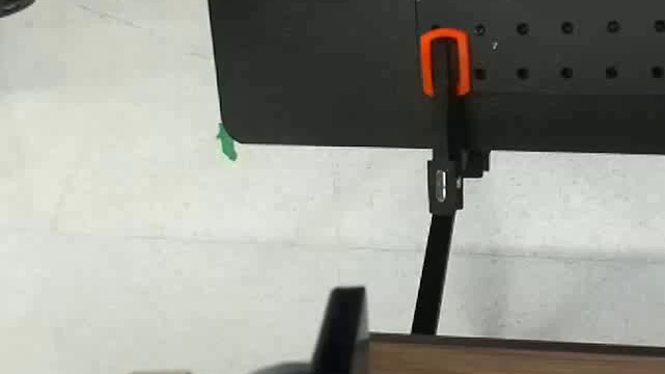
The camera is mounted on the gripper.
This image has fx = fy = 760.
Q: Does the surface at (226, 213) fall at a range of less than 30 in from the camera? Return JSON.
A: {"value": false}
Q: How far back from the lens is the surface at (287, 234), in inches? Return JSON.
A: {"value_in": 57.3}
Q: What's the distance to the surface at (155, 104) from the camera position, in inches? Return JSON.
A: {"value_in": 59.0}
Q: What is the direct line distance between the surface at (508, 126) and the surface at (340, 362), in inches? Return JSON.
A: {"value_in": 14.6}
